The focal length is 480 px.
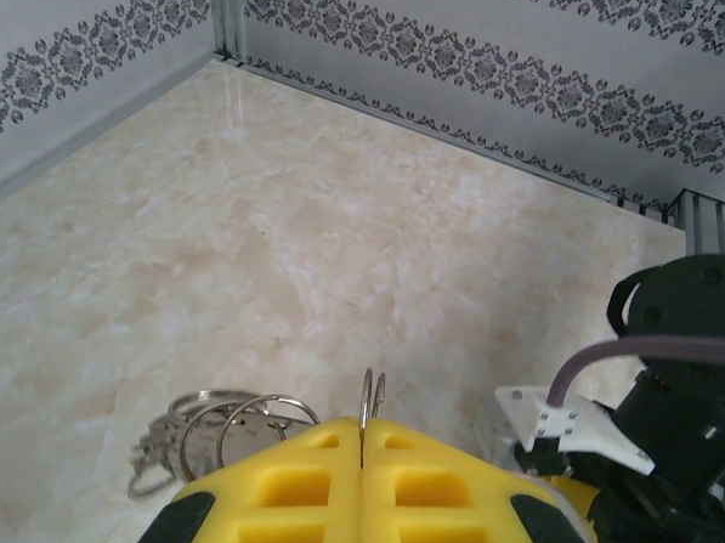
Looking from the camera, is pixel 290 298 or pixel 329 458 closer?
pixel 329 458

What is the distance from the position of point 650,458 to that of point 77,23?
68.5cm

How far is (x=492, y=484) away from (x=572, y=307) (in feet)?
1.55

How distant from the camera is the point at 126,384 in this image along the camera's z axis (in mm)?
388

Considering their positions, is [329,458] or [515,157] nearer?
[329,458]

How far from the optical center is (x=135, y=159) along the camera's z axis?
0.56m

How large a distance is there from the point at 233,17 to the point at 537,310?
647 mm

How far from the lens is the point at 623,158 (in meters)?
0.66

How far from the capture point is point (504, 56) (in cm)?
63.8

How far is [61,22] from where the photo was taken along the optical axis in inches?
20.81

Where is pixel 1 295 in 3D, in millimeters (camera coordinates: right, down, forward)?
(-327, 22, 426)

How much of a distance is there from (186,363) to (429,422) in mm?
211

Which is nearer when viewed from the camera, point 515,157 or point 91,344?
point 91,344

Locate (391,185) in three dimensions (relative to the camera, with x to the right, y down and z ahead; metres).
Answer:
(0.036, -0.106, 0.590)

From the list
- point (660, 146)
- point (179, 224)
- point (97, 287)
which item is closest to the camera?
point (97, 287)

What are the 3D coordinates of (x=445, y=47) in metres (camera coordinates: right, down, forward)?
(0.115, -0.312, 0.664)

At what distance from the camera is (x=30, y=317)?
416mm

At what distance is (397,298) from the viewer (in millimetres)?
478

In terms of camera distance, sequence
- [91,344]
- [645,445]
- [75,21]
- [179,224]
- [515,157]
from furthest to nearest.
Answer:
1. [515,157]
2. [75,21]
3. [179,224]
4. [91,344]
5. [645,445]

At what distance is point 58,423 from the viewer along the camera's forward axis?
0.36 m

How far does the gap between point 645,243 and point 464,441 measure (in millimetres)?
360

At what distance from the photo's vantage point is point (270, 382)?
0.40m

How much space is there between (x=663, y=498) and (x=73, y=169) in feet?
2.01
